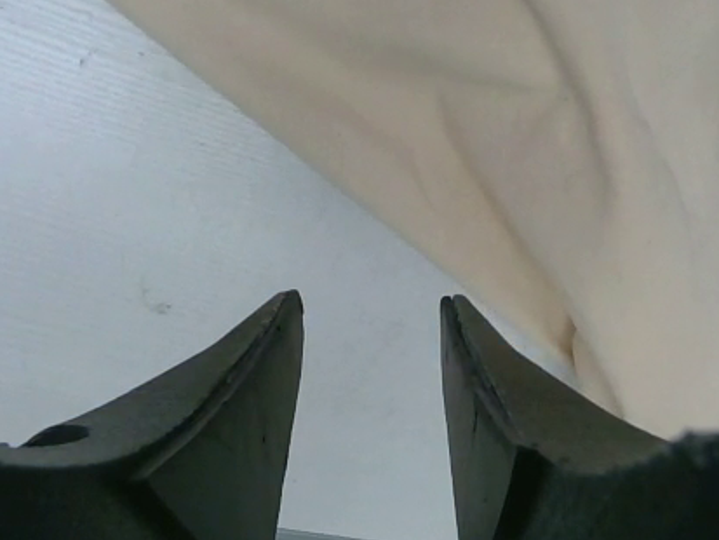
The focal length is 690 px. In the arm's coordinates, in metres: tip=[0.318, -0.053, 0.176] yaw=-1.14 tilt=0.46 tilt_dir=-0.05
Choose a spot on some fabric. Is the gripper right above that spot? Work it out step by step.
Fabric: pixel (514, 18)
Going straight down, the gripper lands at: (304, 94)
Gap right in the picture: about 0.089 m
Gap up in the picture: about 0.029 m
Picture right, in the arm's axes = (cos(yaw), sin(yaw)) = (cos(-1.14), sin(-1.14)) = (0.418, -0.909)
Picture up, in the arm's axes = (-sin(yaw), cos(yaw)) = (0.909, 0.418)
Move = gap right * picture right + gap up * picture up = 0.089 * (0.418, -0.909) + 0.029 * (0.909, 0.418) = (0.064, -0.069) m
Target = tip + move = (0.318, -0.053) + (0.064, -0.069) = (0.382, -0.122) m
Distance to move = sqrt(0.064^2 + (-0.069)^2) = 0.094 m
Lined up (within 0.02 m)? 0.094 >= 0.02, so no
